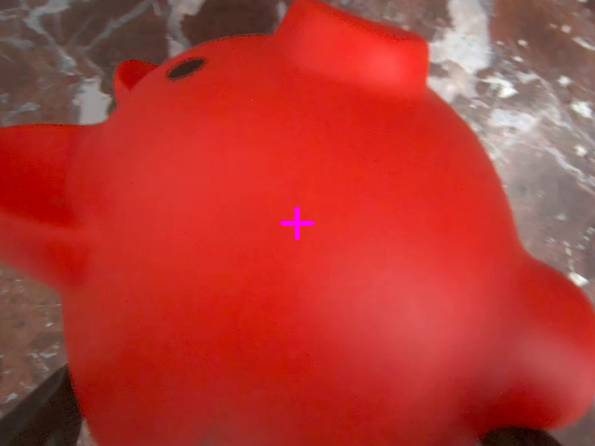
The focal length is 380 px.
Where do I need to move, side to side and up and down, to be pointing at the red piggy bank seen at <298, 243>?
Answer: Slide 0.00 m to the right and 0.05 m up.
